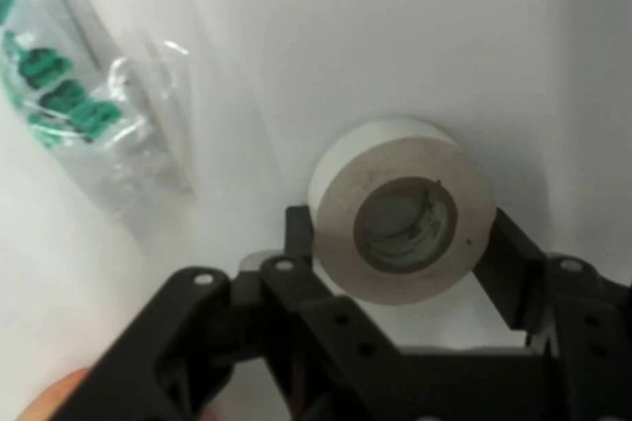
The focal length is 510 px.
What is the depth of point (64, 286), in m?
0.17
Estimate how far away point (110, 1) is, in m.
0.14
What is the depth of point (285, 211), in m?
0.17
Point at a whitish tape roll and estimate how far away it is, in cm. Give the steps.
Location: (402, 204)
Edges: (338, 141), (453, 283)
Apparent size = sqrt((453 - 338)^2 + (283 - 141)^2) = 183 px
Physical size: about 5.8 cm
Distance from the camera = focal length * physical size / apparent size = 510 * 5.8 / 183 = 16.2 cm
